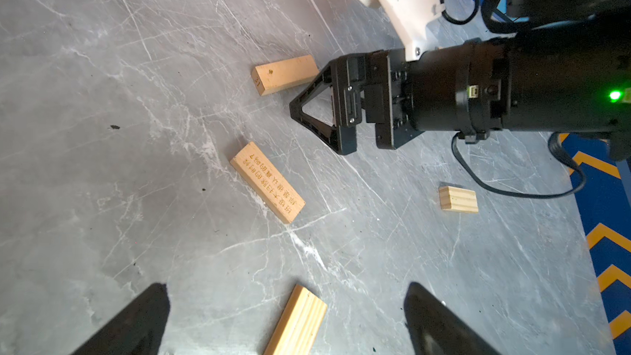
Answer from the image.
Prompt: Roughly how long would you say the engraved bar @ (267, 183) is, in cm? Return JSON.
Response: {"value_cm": 7.5}

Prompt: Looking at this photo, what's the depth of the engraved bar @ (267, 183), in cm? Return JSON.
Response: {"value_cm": 22.2}

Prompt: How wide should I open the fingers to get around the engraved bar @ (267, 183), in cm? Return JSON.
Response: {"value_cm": 2.7}

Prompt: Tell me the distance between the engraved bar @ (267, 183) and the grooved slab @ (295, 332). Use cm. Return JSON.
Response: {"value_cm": 11.6}

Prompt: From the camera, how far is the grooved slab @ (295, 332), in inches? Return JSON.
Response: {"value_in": 7.9}

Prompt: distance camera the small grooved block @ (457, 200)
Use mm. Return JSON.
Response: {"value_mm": 333}

